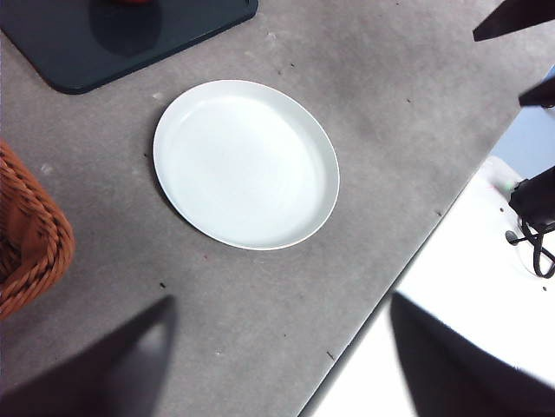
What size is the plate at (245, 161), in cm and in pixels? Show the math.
Actual size ~ 18.7 cm
Edge pixels: (159, 121), (332, 208)
Size in the image = sqrt((332 - 159)**2 + (208 - 121)**2) = 194 px
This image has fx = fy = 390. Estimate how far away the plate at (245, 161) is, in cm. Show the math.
Distance from the camera = focal length * actual size / size in the image = 390 * 18.7 / 194 = 37.6 cm
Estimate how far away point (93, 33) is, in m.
0.389
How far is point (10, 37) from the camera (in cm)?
35.6
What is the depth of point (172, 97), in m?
0.399
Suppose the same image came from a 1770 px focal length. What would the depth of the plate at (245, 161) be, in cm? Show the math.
Distance from the camera = focal length * actual size / size in the image = 1770 * 18.7 / 194 = 170.6 cm
